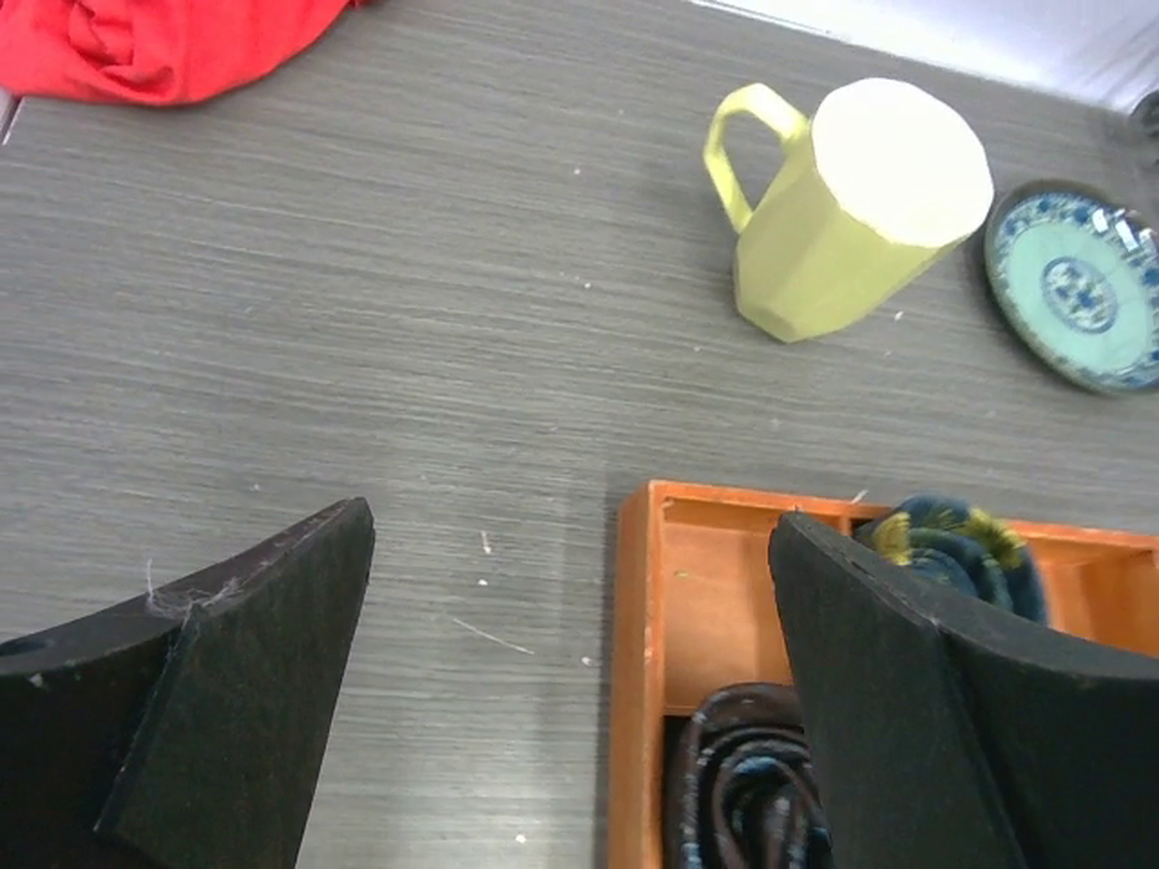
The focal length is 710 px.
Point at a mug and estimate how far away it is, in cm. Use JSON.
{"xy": [882, 185], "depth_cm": 28.3}
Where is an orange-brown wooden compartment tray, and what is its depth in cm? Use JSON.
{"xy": [698, 625], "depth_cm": 31.9}
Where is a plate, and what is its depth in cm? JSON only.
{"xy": [1072, 257], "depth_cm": 45.1}
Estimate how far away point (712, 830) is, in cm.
23.5
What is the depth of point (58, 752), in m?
0.06
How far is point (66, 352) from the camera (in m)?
0.30
